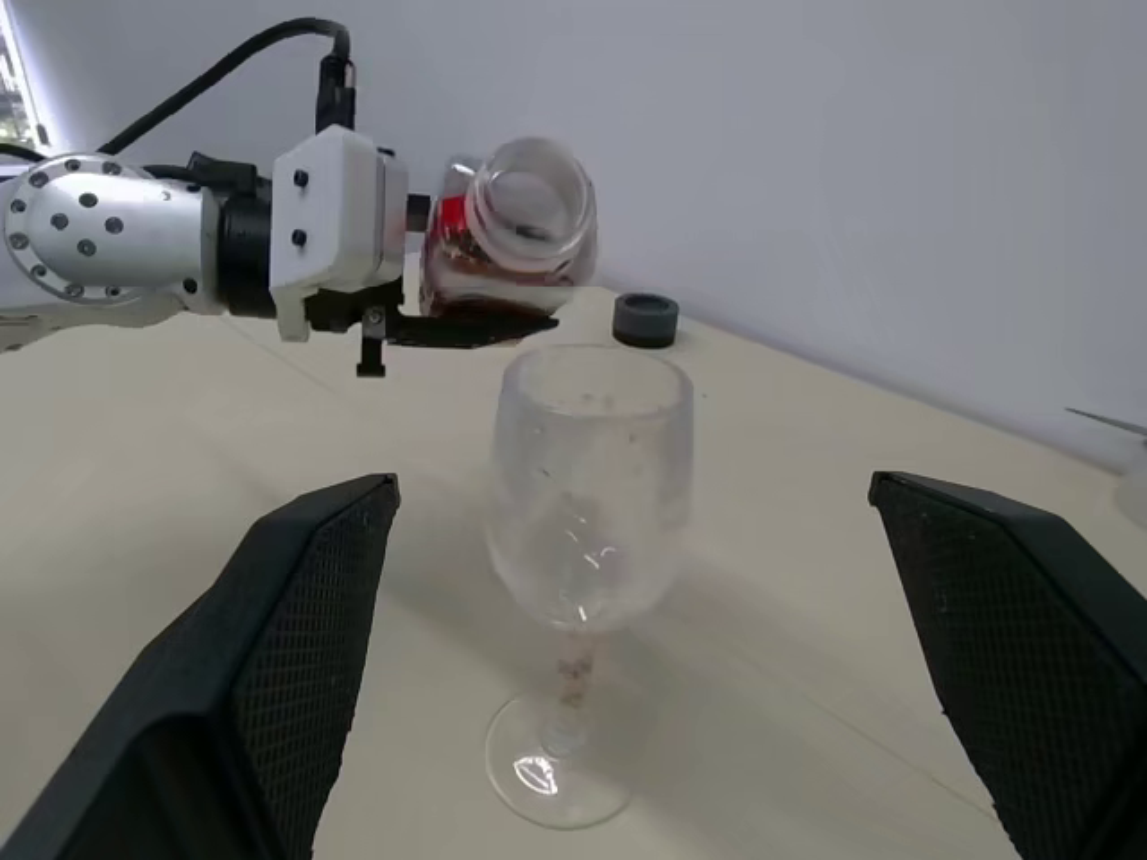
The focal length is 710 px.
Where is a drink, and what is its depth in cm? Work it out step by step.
Pixel: (470, 269)
Opposite edges: (429, 226), (597, 226)
Size in pixels = 597 - 429 = 168 px
Physical size ≈ 5.9 cm
Depth = focal length × physical size / size in pixels = 710 × 5.9 / 168 = 24.9 cm
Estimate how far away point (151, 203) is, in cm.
24.9
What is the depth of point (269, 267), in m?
0.241
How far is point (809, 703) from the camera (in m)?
0.334
